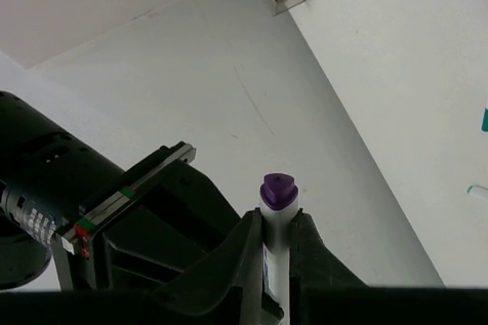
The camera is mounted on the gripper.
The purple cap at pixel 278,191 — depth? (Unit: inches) 5.2 in
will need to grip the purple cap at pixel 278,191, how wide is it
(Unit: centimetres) 1.2 cm
